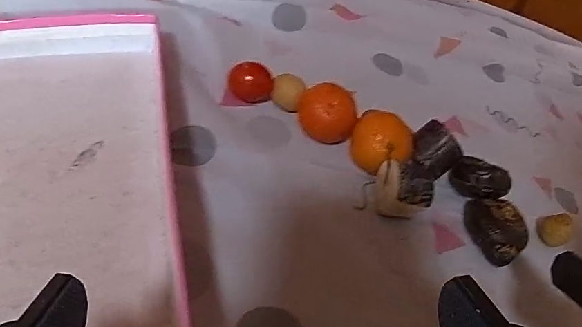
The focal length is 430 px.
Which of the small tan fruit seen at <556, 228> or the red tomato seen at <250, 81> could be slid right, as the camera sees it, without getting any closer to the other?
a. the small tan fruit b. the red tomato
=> a. the small tan fruit
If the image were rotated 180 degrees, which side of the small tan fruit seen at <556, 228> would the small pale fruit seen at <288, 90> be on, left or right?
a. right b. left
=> a. right
